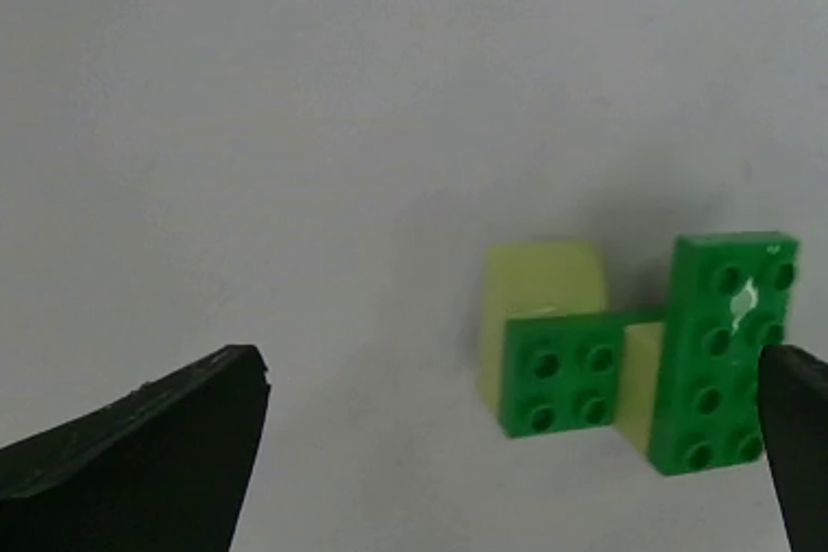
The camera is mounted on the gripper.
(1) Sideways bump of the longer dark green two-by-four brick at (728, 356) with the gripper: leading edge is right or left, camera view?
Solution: Right
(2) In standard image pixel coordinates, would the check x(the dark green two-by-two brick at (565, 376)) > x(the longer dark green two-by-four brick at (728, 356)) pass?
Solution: No
